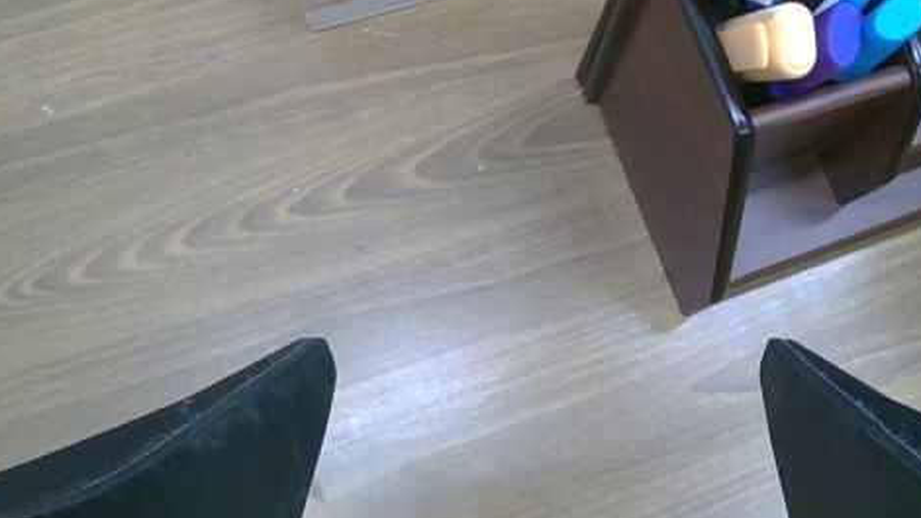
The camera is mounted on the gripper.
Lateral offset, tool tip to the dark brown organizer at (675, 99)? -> right: 1.8 in
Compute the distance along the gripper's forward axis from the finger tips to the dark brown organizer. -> 6.4 in
